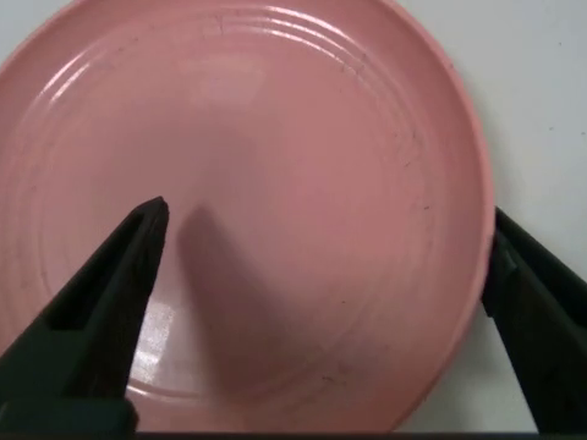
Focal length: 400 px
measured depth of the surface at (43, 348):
6.9 cm
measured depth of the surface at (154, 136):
12.9 cm
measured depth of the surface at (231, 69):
12.8 cm
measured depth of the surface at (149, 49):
13.1 cm
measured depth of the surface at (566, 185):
10.7 cm
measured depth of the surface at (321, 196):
11.7 cm
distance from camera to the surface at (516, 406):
10.6 cm
